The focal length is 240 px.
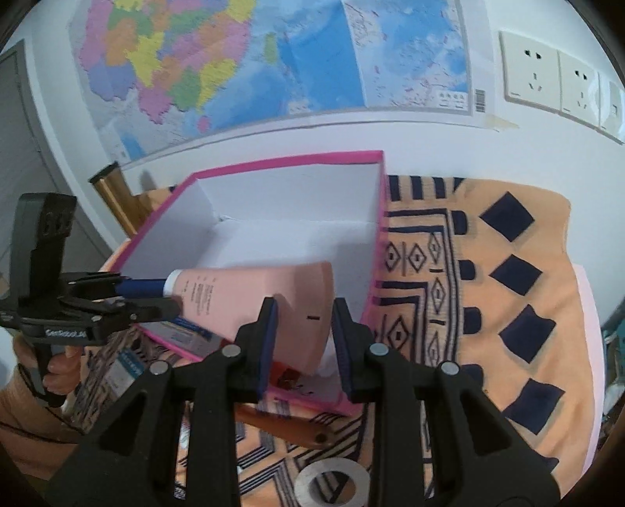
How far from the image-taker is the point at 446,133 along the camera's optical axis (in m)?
0.229

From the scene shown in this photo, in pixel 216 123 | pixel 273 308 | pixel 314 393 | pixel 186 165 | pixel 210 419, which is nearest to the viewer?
pixel 210 419

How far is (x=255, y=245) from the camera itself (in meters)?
0.342

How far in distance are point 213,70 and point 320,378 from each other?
420 millimetres

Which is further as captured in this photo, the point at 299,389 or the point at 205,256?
the point at 205,256

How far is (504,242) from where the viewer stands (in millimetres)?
225

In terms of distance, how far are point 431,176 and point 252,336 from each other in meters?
0.289

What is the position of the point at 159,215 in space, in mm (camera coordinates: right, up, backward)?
(-203, 42, -295)

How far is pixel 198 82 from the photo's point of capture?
29.7cm

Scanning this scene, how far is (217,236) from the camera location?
38.2 cm

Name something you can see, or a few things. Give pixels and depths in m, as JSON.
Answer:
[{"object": "map", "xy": [234, 58], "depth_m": 0.253}]

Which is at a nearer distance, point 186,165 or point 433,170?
point 433,170

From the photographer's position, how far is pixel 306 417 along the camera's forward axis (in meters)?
0.168

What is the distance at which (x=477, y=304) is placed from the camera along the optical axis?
19.7cm

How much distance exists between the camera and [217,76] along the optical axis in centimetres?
28.1

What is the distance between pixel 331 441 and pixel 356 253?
0.208 m

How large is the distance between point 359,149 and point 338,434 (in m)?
0.321

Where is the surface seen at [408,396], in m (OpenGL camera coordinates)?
(0.030, -0.043, -0.054)
